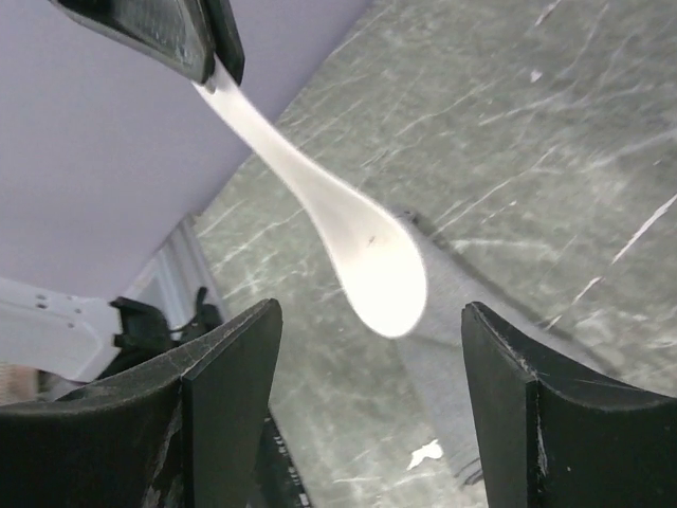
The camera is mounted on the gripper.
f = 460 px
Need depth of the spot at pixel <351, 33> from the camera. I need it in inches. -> 25.7 in
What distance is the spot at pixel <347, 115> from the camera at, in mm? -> 590 mm
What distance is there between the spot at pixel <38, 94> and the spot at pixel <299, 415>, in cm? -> 48.5 cm
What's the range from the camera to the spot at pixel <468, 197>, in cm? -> 42.8 cm
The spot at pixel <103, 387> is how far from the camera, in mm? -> 84 mm
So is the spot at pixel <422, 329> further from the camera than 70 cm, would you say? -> No
